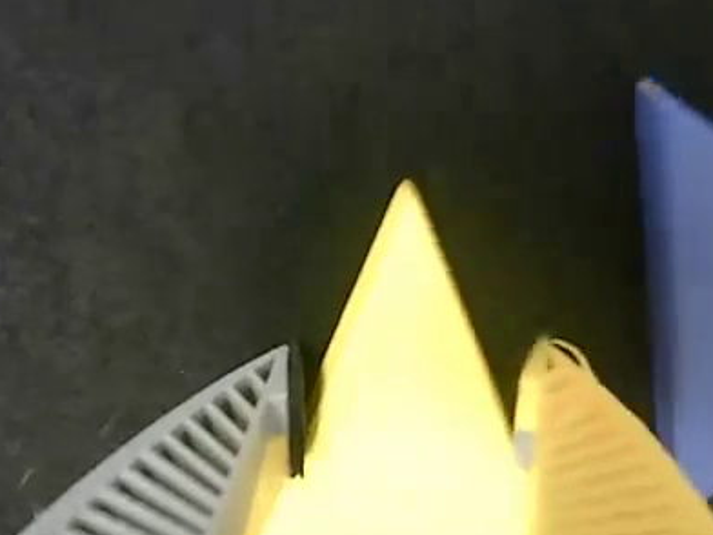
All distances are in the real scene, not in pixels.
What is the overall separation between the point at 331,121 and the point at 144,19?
25mm

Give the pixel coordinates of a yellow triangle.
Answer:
(404, 448)

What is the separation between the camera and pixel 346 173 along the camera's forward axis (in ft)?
0.340

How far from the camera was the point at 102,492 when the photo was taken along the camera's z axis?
3.77 inches

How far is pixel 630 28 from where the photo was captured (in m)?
0.097

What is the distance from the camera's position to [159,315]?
11.2 centimetres

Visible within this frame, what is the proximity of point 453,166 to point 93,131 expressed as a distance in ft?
0.147

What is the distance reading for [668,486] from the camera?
0.320ft

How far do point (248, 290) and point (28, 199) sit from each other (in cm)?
3.0

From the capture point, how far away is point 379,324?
0.113 m

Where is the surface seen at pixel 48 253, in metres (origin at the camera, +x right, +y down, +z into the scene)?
(-0.040, -0.002, 0.107)

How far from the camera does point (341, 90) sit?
0.324ft

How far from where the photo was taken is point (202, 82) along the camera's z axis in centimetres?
9.8

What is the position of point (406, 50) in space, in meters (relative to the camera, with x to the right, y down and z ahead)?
(0.006, -0.026, 0.097)

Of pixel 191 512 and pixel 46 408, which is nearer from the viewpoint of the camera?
pixel 191 512

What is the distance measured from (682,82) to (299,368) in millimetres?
61
